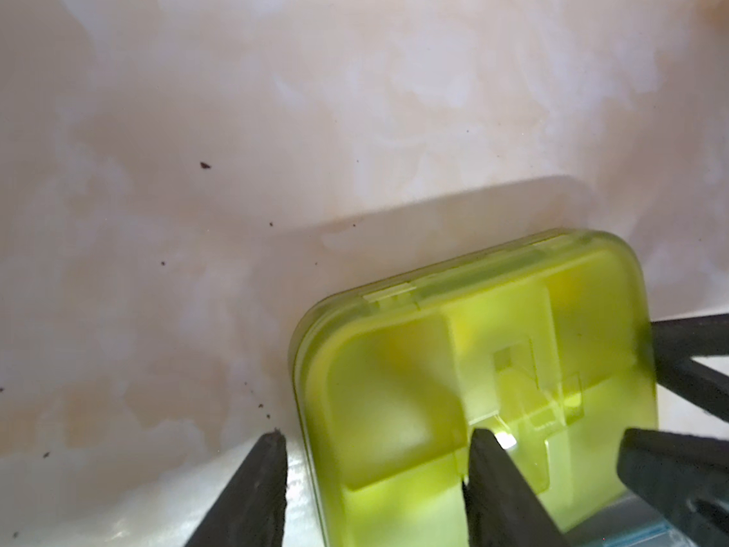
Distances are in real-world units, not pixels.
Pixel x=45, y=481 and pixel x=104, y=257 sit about 4.4 cm from each other.
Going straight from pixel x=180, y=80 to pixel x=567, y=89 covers 10.5 cm.
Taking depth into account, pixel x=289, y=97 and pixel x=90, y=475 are 8.7 cm apart.
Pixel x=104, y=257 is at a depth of 8.9 cm.
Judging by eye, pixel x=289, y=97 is 9.6 cm from the camera.
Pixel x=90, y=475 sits 9.6 cm from the camera.
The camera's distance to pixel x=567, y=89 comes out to 12.2 cm.
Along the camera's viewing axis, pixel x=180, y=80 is 8.8 cm out.
